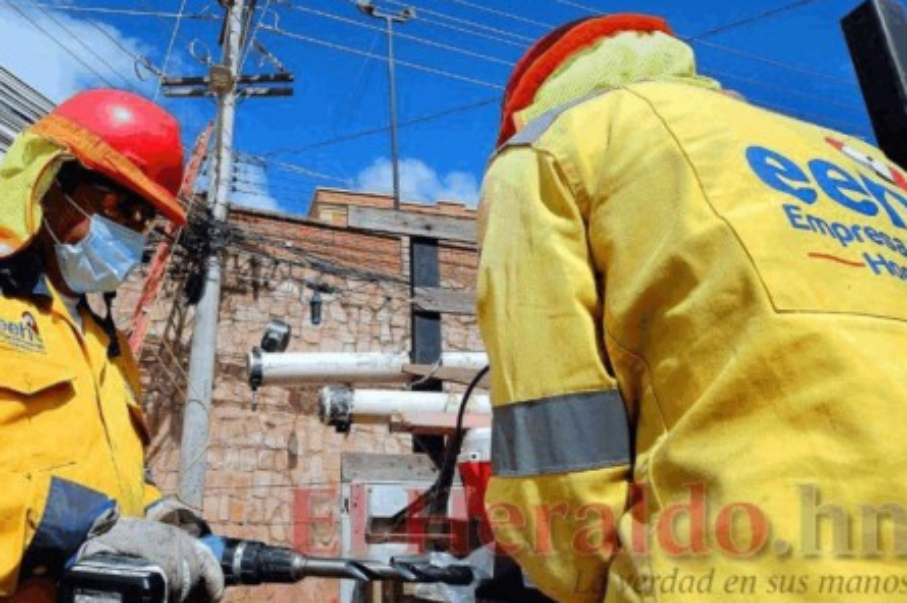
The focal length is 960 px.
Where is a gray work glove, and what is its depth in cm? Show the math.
Position in the image: (168, 557)
Edge pixels: (109, 530), (223, 591)
Size in pixels = sqrt((223 - 109)^2 + (591 - 530)^2) = 129 px
True size ≈ 14.4 cm
Distance from the camera = focal length * true size / size in pixels = 960 * 14.4 / 129 = 107.2 cm
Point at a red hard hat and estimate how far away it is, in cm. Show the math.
Position in the image: (559, 56)
Edge pixels: (496, 139), (659, 17)
Size in pixels = sqrt((659 - 496)^2 + (139 - 17)^2) = 204 px
True size ≈ 20.1 cm
Distance from the camera = focal length * true size / size in pixels = 960 * 20.1 / 204 = 94.6 cm
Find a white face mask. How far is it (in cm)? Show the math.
Position in the image: (98, 255)
Edge pixels: (62, 271), (143, 235)
Size in pixels = sqrt((143 - 62)^2 + (271 - 235)^2) = 89 px
True size ≈ 12.4 cm
Distance from the camera = focal length * true size / size in pixels = 960 * 12.4 / 89 = 133.8 cm
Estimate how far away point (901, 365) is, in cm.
66.1
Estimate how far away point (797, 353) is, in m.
0.661
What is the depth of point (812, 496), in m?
0.639
